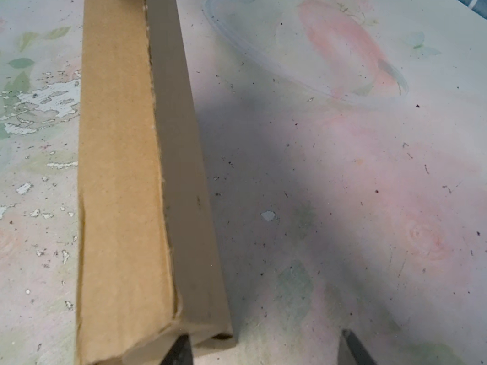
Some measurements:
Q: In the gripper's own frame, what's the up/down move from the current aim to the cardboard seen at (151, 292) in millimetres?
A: 11 millimetres up
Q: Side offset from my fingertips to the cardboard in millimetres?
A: 34 millimetres left
